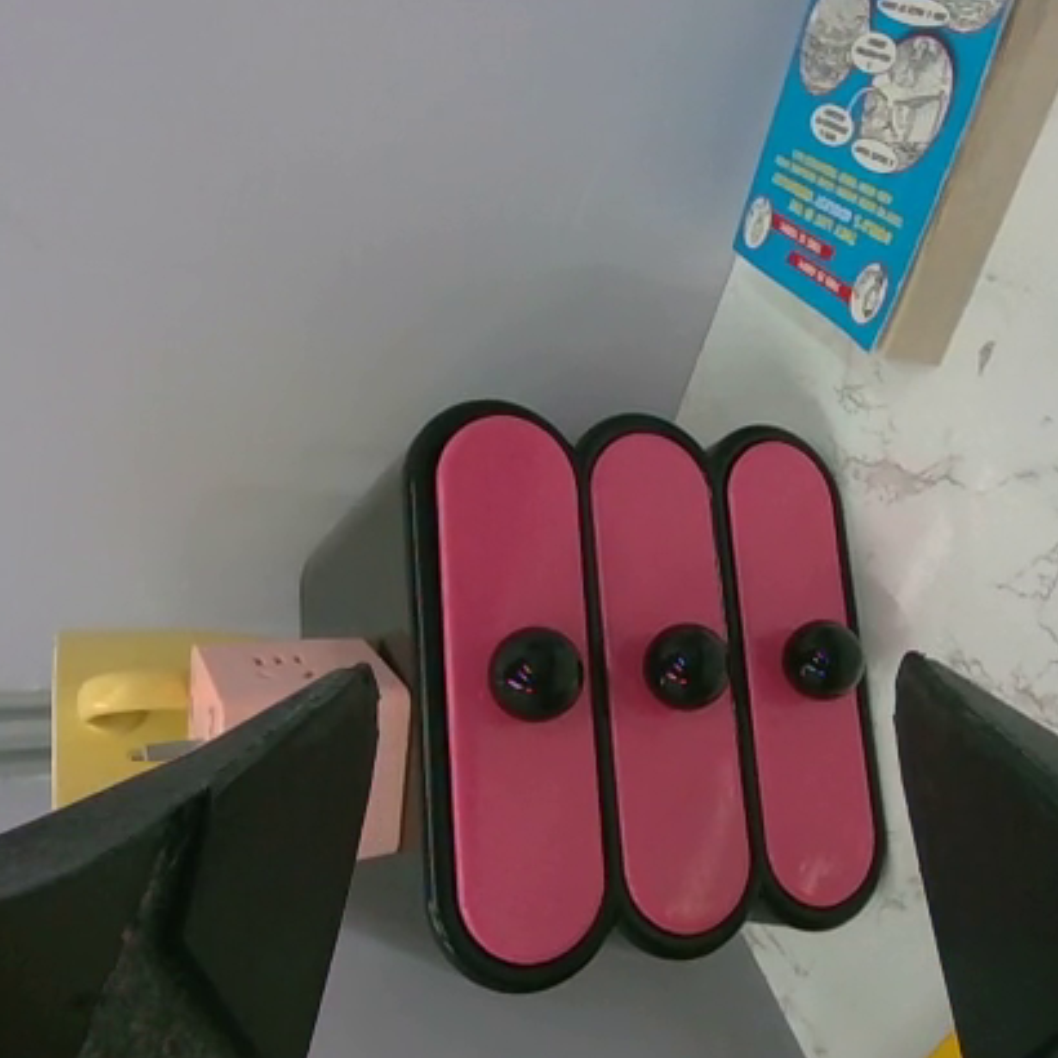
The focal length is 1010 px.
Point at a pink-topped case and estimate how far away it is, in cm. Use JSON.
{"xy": [677, 814], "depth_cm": 35.1}
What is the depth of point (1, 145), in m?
0.35
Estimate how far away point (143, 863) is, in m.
0.08
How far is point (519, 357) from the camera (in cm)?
48.6
